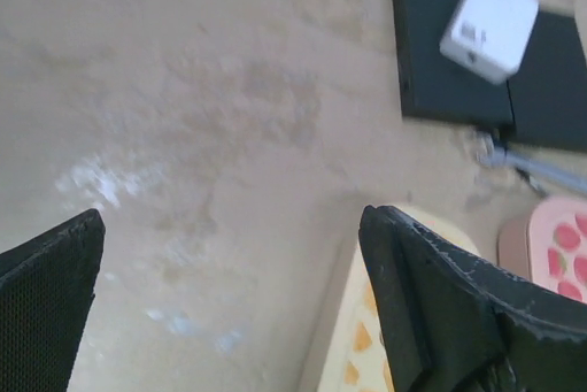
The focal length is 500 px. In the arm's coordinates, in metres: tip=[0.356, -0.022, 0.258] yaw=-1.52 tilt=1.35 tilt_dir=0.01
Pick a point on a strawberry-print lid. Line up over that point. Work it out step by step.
Strawberry-print lid: pixel (584, 243)
Going straight down, the gripper lands at: (197, 323)
Offset right in the image ≈ 0.295 m
Offset up in the image ≈ 0.059 m
Image right, in the arm's axes = (cos(yaw), sin(yaw)) = (cos(-1.52), sin(-1.52)) = (0.051, -0.999)
Image up, in the arm's axes = (-sin(yaw), cos(yaw)) = (0.999, 0.051)
Move = offset right × image right + offset up × image up = 0.295 × (0.051, -0.999) + 0.059 × (0.999, 0.051) = (0.074, -0.292) m
Goal = tip + move = (0.356, -0.022) + (0.074, -0.292) = (0.430, -0.314) m
Distance to move = √(0.074² + (-0.292)²) = 0.301 m
Lined up to begin with (within 0.02 m)? 0.301 ≥ 0.02, so no
